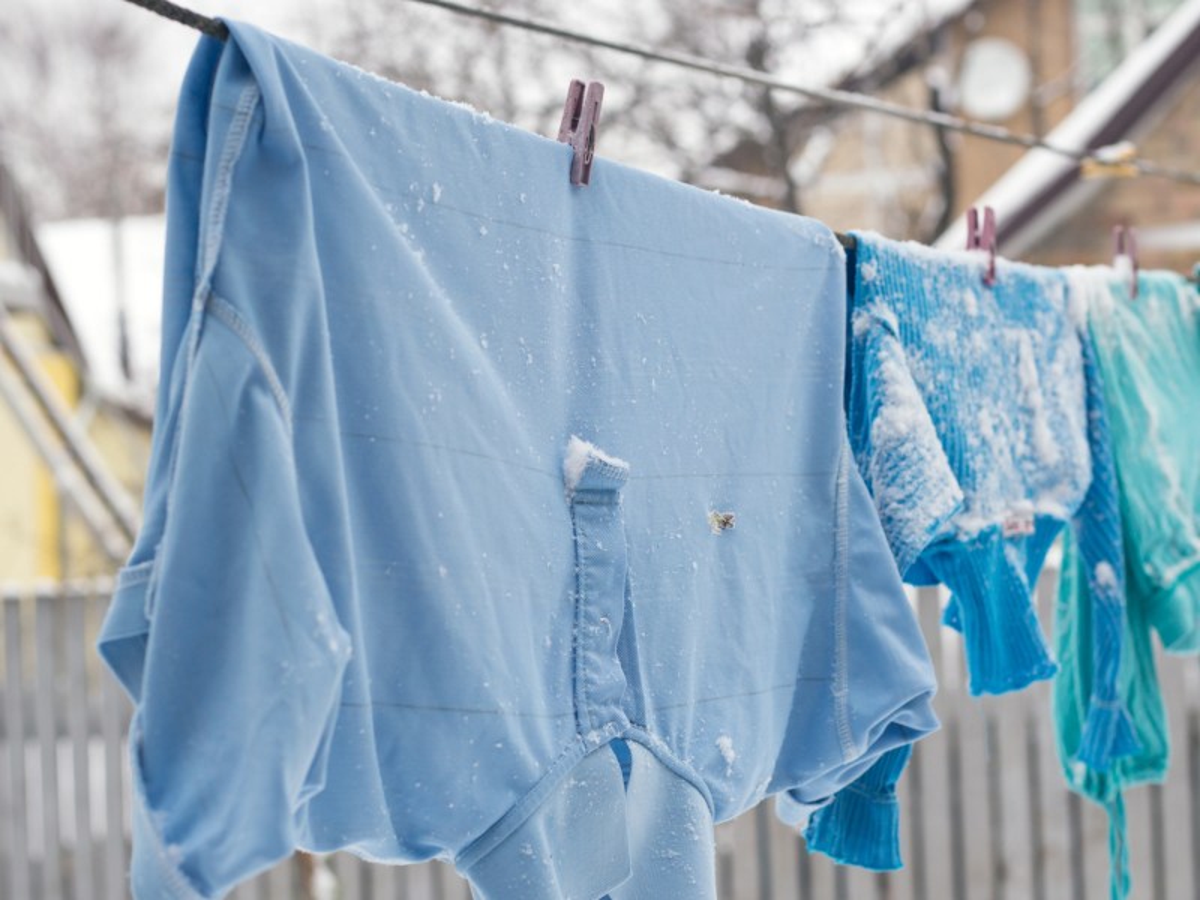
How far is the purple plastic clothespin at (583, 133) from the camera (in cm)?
104.5
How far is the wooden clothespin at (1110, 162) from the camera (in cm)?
193.1
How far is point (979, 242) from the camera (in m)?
1.538
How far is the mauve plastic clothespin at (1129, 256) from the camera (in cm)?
181.7
